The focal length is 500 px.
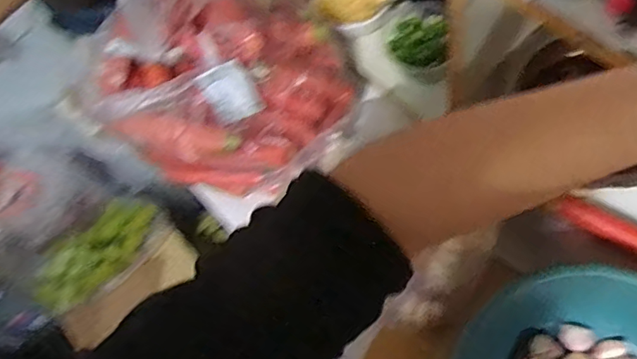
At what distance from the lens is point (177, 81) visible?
61.4cm

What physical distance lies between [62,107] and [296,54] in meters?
0.704

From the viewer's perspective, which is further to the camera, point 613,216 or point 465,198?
point 613,216

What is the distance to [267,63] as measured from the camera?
63.1cm

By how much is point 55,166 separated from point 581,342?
41.85 inches

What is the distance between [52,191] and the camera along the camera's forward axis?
1.131m

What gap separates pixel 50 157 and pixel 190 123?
68.4cm

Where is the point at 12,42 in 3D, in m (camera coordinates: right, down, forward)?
(-0.530, -0.249, 0.996)

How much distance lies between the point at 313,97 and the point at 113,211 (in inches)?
26.85

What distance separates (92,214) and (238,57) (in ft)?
2.176

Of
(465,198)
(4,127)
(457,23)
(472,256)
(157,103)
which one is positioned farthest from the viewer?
(4,127)

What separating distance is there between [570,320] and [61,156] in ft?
3.451

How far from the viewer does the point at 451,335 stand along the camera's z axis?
0.542 metres

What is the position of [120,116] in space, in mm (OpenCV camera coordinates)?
(-220, -75, 627)

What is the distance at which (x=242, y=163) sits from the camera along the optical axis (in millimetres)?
609

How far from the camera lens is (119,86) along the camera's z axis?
67.5cm

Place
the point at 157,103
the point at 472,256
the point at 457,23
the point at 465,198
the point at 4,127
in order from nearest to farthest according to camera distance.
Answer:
the point at 465,198, the point at 457,23, the point at 472,256, the point at 157,103, the point at 4,127

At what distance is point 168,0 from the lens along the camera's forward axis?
0.707 metres

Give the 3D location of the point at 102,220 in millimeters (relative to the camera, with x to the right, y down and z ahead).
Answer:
(-433, 79, 1155)

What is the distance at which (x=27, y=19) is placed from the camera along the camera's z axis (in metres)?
0.971

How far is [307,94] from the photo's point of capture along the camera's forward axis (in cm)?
63.7

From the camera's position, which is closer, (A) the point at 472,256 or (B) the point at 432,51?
(A) the point at 472,256

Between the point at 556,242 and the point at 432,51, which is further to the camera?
the point at 432,51
